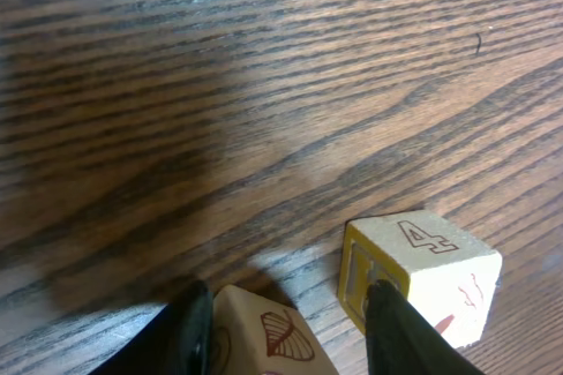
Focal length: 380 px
[request] What's the planar correction from the current tool axis to the red leaf-like drawing at column 287, row 344? (in mm) No need to be exact. Format: JSON Count left and down as positive.
[reply] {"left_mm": -2, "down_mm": 5}
[request] please estimate depth for the red leaf-like drawing at column 287, row 344
(in mm) No need to be exact. Format: JSON
[reply] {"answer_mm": 89}
